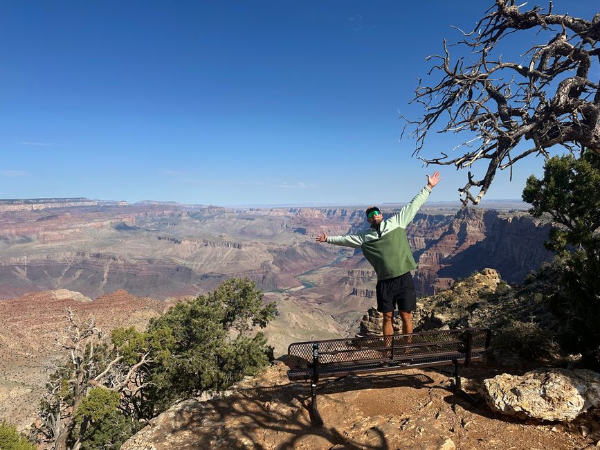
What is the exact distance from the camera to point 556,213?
62.5ft

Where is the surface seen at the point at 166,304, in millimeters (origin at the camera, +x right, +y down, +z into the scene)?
(-32605, 19512, 76125)

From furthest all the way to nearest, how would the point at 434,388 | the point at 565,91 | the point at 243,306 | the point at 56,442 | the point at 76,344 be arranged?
the point at 243,306 > the point at 76,344 > the point at 56,442 > the point at 434,388 > the point at 565,91

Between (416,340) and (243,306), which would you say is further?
(243,306)

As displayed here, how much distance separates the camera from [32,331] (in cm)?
6203

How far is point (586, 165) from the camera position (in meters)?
15.0

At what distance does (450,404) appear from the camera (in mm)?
5332

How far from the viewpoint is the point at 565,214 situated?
59.8ft

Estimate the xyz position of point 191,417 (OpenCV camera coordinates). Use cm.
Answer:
(-229, 405, 658)

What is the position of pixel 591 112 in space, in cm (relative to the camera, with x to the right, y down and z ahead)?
(486, -188, 520)

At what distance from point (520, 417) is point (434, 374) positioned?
2.20 meters

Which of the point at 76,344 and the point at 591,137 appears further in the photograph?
the point at 76,344

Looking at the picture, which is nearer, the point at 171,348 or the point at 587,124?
the point at 587,124

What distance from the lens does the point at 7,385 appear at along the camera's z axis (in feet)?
139

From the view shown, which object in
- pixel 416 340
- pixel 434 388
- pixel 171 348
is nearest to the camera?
pixel 434 388

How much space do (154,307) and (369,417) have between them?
258 ft

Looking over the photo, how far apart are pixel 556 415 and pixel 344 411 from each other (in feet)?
10.2

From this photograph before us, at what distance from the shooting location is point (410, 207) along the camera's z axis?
5.50 meters

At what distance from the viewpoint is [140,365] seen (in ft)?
58.5

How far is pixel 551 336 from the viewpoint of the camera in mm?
7660

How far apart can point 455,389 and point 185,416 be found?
5.48 m

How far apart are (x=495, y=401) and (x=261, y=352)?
17.0 meters

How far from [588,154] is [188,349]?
24.2 meters
